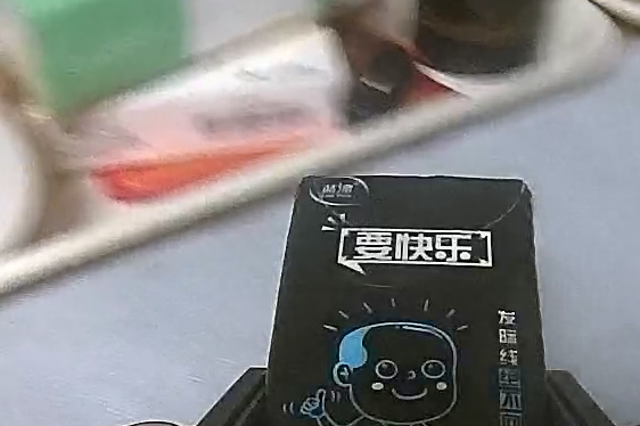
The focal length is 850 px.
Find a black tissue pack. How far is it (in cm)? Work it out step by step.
Pixel: (407, 333)
Edges: (272, 332), (541, 332)
Apparent size = 541 - 272 = 269 px
Physical size ≈ 4.6 cm
Depth = focal length · physical size / apparent size = 850 · 4.6 / 269 = 14.5 cm
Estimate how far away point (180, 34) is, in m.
0.273
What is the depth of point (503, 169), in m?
0.310
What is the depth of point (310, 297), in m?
0.146
